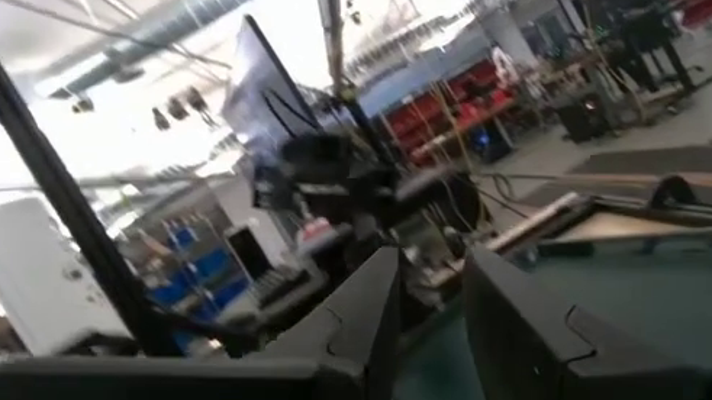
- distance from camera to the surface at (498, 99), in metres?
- 4.52 m.
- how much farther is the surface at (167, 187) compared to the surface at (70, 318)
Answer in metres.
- 0.78 m.
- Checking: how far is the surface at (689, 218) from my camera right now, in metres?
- 0.53 m.
